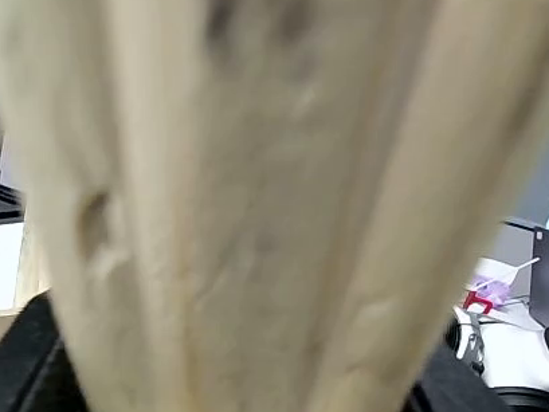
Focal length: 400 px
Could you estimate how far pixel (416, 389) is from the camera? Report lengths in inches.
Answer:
Approximately 2.3 in.
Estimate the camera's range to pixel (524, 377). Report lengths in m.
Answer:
Maybe 0.281 m.
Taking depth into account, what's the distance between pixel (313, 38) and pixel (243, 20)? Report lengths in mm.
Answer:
Approximately 7 mm.
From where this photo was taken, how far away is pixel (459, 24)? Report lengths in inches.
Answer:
The depth is 1.8 in.
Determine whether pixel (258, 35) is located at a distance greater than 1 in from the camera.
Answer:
yes
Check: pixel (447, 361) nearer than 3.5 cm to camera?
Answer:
no
